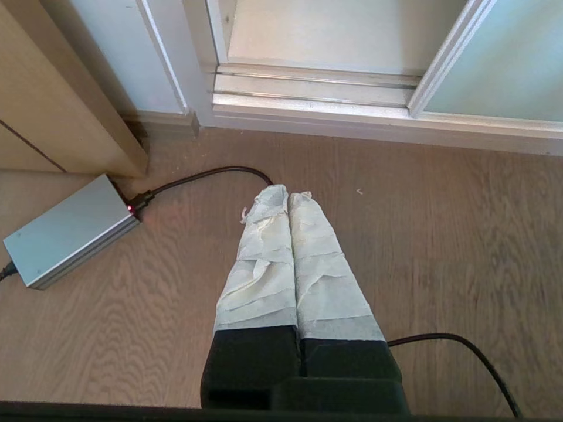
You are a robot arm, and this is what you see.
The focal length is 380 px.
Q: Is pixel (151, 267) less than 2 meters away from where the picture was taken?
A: yes
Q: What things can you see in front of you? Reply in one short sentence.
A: I can see a silver-grey box with cables, a wood-grain floor, a sliding door with its track, a light wooden furniture piece and my own taped gripper fingers.
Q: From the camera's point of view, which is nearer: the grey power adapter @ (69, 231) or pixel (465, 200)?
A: the grey power adapter @ (69, 231)
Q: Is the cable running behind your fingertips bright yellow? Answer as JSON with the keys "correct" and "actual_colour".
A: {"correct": false, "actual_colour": "black"}
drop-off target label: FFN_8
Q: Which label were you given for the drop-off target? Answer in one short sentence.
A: The drop-off target label is FFN_8.
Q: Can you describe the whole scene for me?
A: I'm looking down at a brown wood-grain floor, with my two gripper fingers close together in the middle. A metallic box with cables plugged into it lies to the left, next to a light wooden piece of furniture. At the top, a white-framed sliding door with a frosted panel stands partly open.
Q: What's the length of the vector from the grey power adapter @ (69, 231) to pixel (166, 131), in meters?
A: roughly 0.26 meters
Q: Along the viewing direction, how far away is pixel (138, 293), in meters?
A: roughly 0.66 meters
